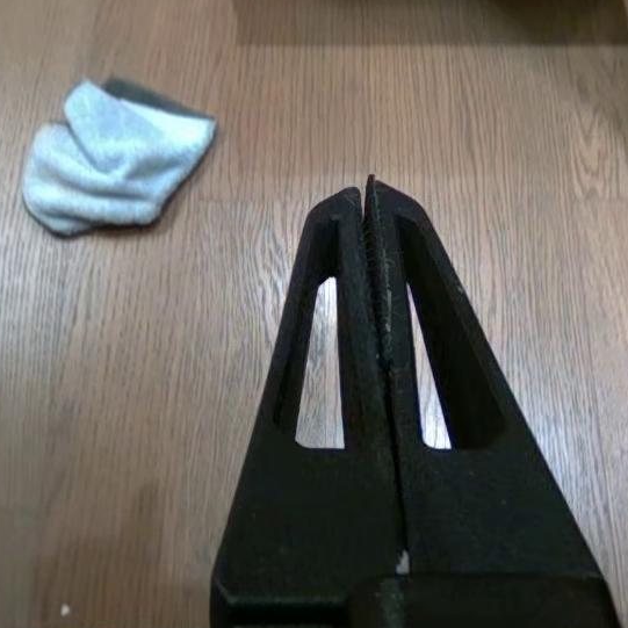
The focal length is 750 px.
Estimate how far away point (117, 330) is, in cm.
71.1
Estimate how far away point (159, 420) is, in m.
0.681
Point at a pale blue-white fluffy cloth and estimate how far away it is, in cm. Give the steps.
Location: (113, 159)
Opposite edges: (54, 231), (157, 95)
Size in the image = √((157 - 54)² + (231 - 95)²) = 171 px
True size ≈ 17.8 cm
Distance from the camera = focal length × true size / size in the image = 750 × 17.8 / 171 = 78.1 cm
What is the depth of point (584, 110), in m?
0.794
